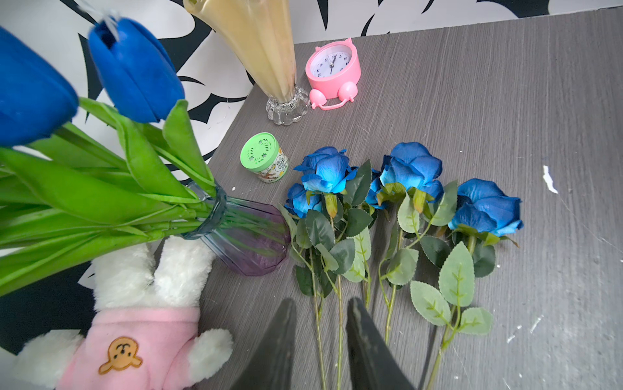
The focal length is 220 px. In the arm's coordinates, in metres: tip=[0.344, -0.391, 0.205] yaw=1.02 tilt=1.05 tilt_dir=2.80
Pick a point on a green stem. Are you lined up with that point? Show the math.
Green stem: pixel (390, 309)
Going straight down, the gripper lands at: (375, 322)
Gap right in the picture ~ 0.020 m
Gap up in the picture ~ 0.009 m
Picture right, in the arm's axes = (cos(yaw), sin(yaw)) = (cos(1.02), sin(1.02)) = (0.523, 0.852)
Picture up, in the arm's axes = (-sin(yaw), cos(yaw)) = (-0.852, 0.523)
Move = gap right * picture right + gap up * picture up = 0.020 * (0.523, 0.852) + 0.009 * (-0.852, 0.523) = (0.003, 0.022) m
Goal = tip + move = (0.344, -0.391) + (0.003, 0.022) = (0.347, -0.369) m
Distance to move = sqrt(0.003**2 + 0.022**2) = 0.022 m
Lined up (within 0.02 m)? 0.022 >= 0.02, so no
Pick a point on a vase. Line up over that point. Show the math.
Vase: pixel (243, 230)
Going straight down, the gripper lands at: (375, 322)
Gap right in the picture ~ -0.119 m
Gap up in the picture ~ 0.081 m
Picture right, in the arm's axes = (cos(yaw), sin(yaw)) = (cos(1.02), sin(1.02)) = (0.523, 0.852)
Picture up, in the arm's axes = (-sin(yaw), cos(yaw)) = (-0.852, 0.523)
Move = gap right * picture right + gap up * picture up = -0.119 * (0.523, 0.852) + 0.081 * (-0.852, 0.523) = (-0.131, -0.059) m
Goal = tip + move = (0.344, -0.391) + (-0.131, -0.059) = (0.213, -0.450) m
Distance to move = sqrt((-0.131)**2 + (-0.059)**2) = 0.144 m
Already lined up (within 0.02 m)? 0.144 >= 0.02, so no
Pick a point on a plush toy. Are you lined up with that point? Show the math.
Plush toy: pixel (141, 348)
Going straight down, the gripper lands at: (375, 322)
Gap right in the picture ~ -0.253 m
Gap up in the picture ~ -0.023 m
Picture right, in the arm's axes = (cos(yaw), sin(yaw)) = (cos(1.02), sin(1.02)) = (0.523, 0.852)
Picture up, in the arm's axes = (-sin(yaw), cos(yaw)) = (-0.852, 0.523)
Move = gap right * picture right + gap up * picture up = -0.253 * (0.523, 0.852) + (-0.023) * (-0.852, 0.523) = (-0.113, -0.228) m
Goal = tip + move = (0.344, -0.391) + (-0.113, -0.228) = (0.231, -0.619) m
Distance to move = sqrt((-0.113)**2 + (-0.228)**2) = 0.254 m
Lined up (within 0.02 m)? 0.254 >= 0.02, so no
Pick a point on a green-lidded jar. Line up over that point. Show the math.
Green-lidded jar: pixel (262, 157)
Going straight down, the gripper lands at: (375, 322)
Gap right in the picture ~ -0.141 m
Gap up in the picture ~ 0.216 m
Picture right, in the arm's axes = (cos(yaw), sin(yaw)) = (cos(1.02), sin(1.02)) = (0.523, 0.852)
Picture up, in the arm's axes = (-sin(yaw), cos(yaw)) = (-0.852, 0.523)
Move = gap right * picture right + gap up * picture up = -0.141 * (0.523, 0.852) + 0.216 * (-0.852, 0.523) = (-0.258, -0.007) m
Goal = tip + move = (0.344, -0.391) + (-0.258, -0.007) = (0.086, -0.398) m
Distance to move = sqrt((-0.258)**2 + (-0.007)**2) = 0.258 m
Already lined up (within 0.02 m)? 0.258 >= 0.02, so no
